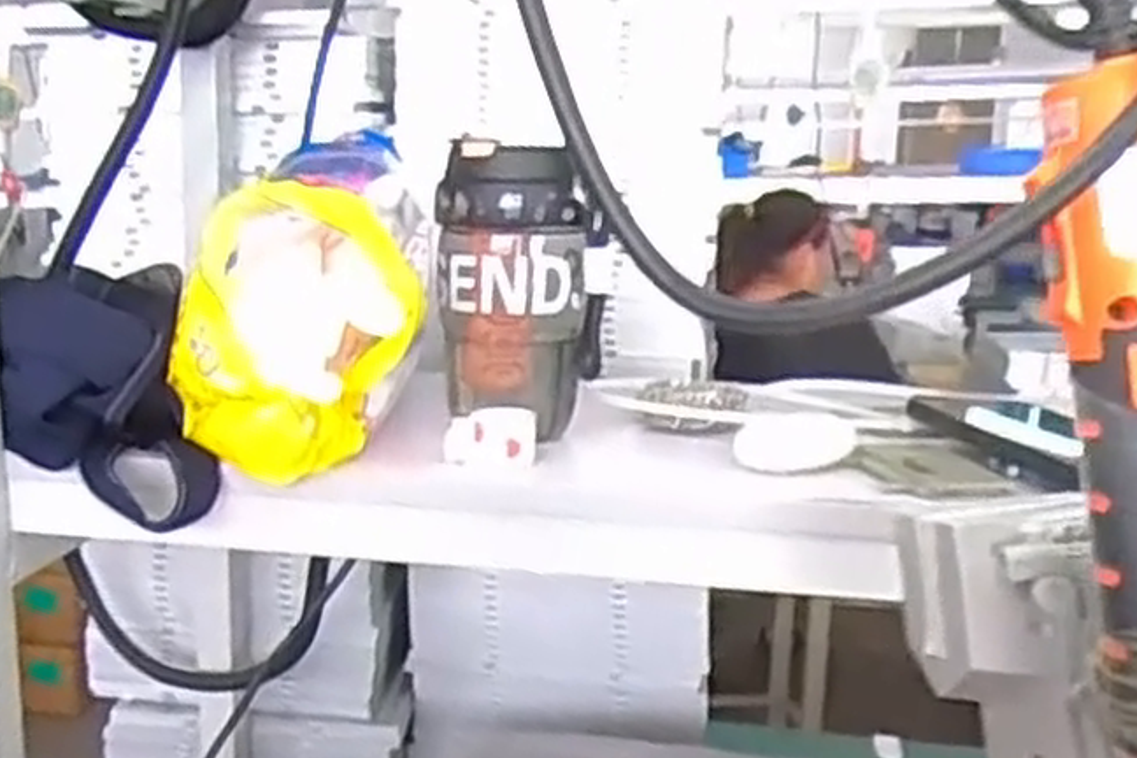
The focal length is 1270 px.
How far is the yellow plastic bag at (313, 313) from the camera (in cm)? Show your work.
Opposite edges: (288, 178), (288, 484)
Real size ≈ 15.4 cm
Size in the image = 484 − 178 = 306 px
Depth = focal length × real size ÷ size in the image = 1270 × 15.4 ÷ 306 = 63.9 cm
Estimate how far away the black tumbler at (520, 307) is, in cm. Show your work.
Opposite edges: (539, 146), (539, 443)
Real size ≈ 15.7 cm
Size in the image = 443 − 146 = 297 px
Depth = focal length × real size ÷ size in the image = 1270 × 15.7 ÷ 297 = 67.1 cm
